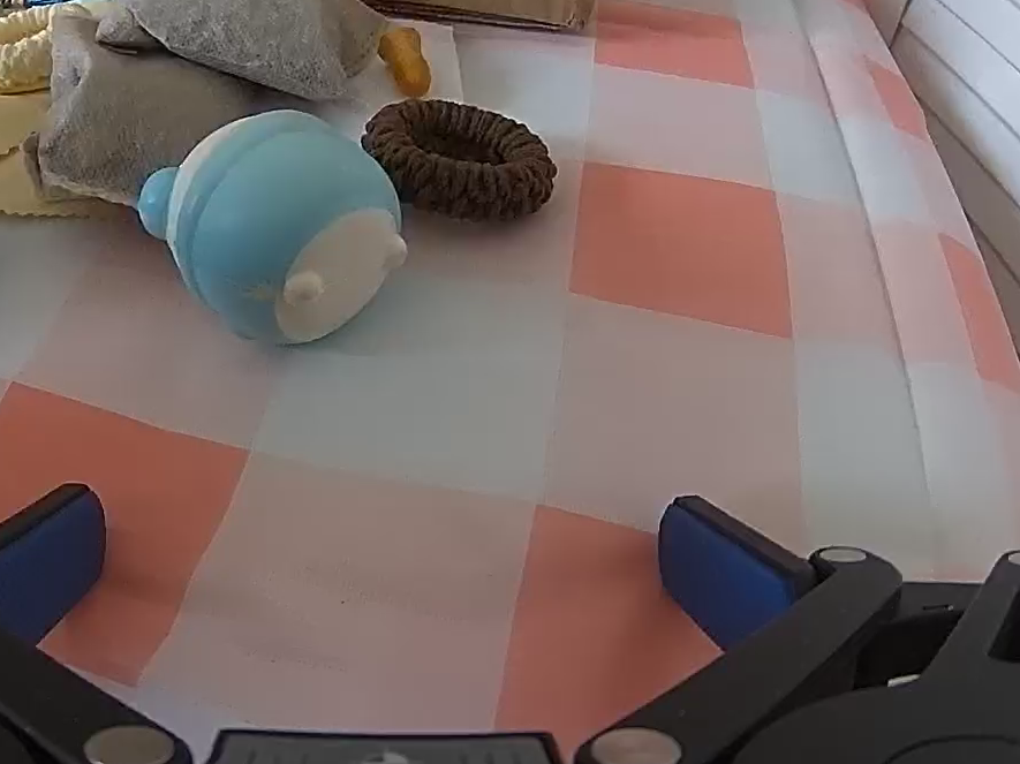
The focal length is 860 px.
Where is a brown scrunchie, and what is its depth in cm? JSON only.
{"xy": [448, 158], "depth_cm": 20.0}
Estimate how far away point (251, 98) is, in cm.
23.3
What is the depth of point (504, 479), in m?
0.159
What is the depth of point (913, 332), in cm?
18.8
